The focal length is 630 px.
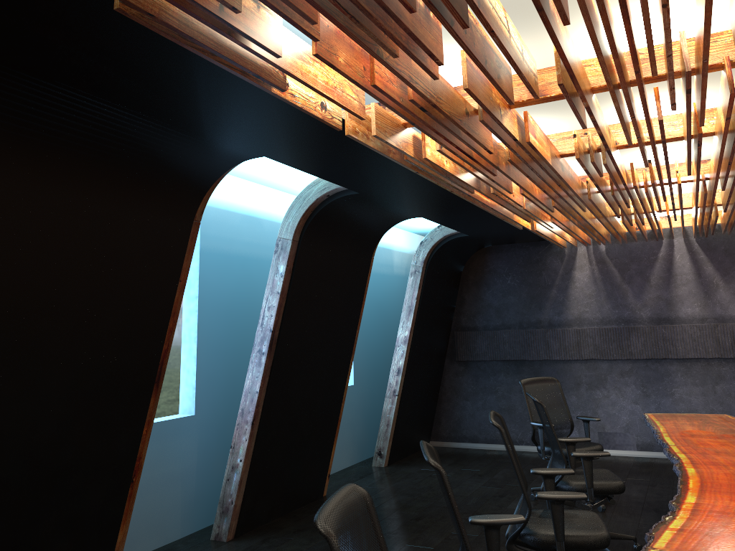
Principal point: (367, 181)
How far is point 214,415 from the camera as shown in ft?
20.9

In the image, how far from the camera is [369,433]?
923cm

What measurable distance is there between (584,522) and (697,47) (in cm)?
294

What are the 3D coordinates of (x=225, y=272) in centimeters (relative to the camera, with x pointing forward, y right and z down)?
(681, -154, 99)

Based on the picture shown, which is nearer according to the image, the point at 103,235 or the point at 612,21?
the point at 612,21

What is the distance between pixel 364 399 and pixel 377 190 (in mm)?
4696

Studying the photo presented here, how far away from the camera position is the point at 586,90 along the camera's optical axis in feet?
10.9

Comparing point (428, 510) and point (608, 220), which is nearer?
point (428, 510)

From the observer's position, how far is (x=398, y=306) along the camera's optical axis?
10745 mm

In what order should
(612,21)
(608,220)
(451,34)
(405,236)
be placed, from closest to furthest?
(451,34) < (612,21) < (608,220) < (405,236)

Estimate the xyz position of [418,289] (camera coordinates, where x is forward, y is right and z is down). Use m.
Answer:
(8.78, 0.72, 1.51)

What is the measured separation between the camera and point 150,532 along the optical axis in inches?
215

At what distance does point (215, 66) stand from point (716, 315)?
8.11 m

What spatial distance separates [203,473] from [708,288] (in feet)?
22.6

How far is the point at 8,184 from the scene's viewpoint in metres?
3.43

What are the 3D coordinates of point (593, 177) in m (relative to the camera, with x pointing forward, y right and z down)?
(5.02, 1.81, -0.03)

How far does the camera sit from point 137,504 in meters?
5.38

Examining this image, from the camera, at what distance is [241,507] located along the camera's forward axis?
5.73 m

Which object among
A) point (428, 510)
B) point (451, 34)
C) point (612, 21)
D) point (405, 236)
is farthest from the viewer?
point (405, 236)

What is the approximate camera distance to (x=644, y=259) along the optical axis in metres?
9.06

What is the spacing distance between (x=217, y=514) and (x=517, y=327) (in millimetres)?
5460

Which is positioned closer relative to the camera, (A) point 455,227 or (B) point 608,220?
(B) point 608,220

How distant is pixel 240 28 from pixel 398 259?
8.93m
